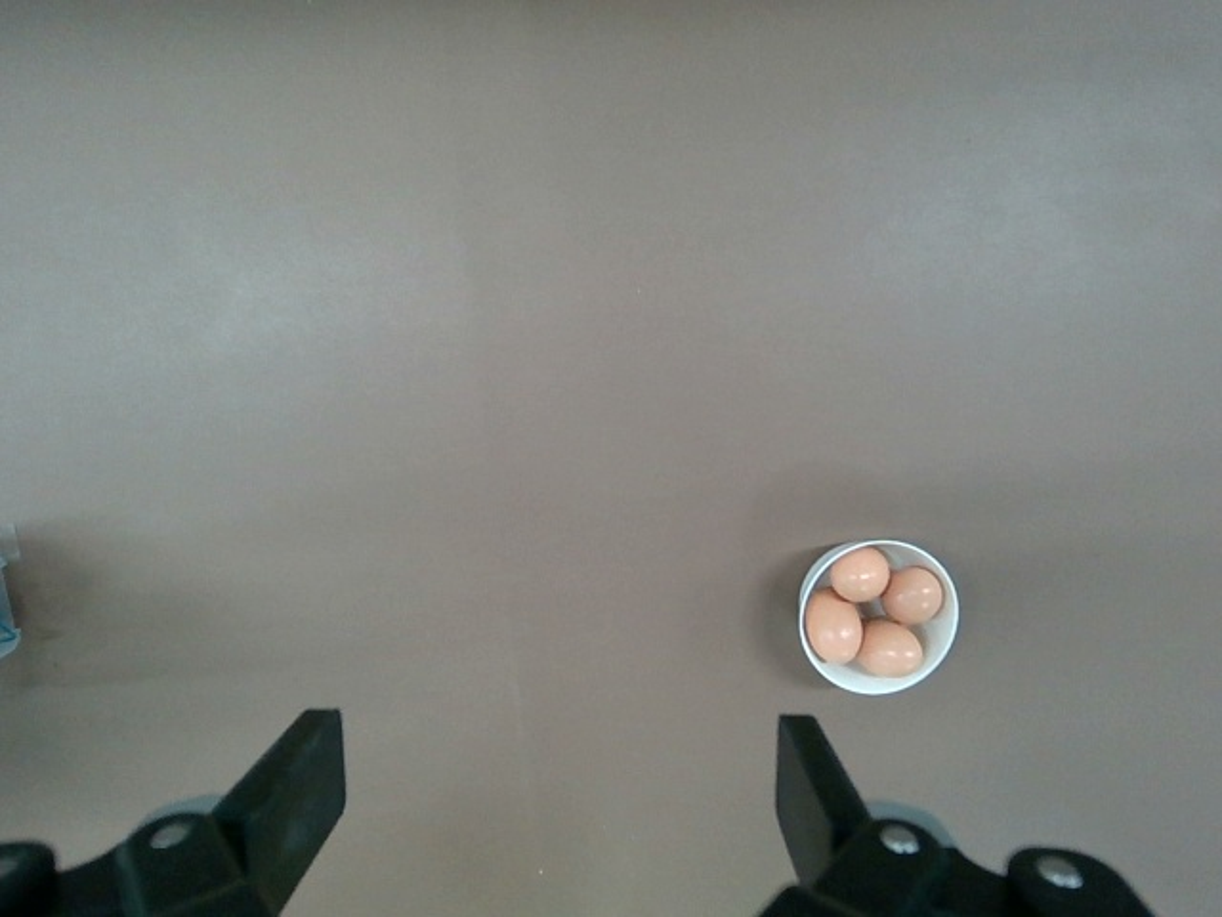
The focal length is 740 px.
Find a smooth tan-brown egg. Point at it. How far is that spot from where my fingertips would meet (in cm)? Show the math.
Where the fingertips would meet: at (567, 730), depth ≈ 16.4 cm
Smooth tan-brown egg: at (860, 574), depth ≈ 53.9 cm
Ahead = object depth - fingertip depth = 53.9 - 16.4 = 37.5 cm
Right of the fingertips ≈ 18.9 cm
Down from the fingertips ≈ 2.2 cm
Distance = √(ahead² + right² + down²) = √(37.5² + 18.9² + 2.2²) = 42.1 cm
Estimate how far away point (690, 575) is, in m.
0.582
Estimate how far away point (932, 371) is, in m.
0.562
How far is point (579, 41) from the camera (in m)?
0.525
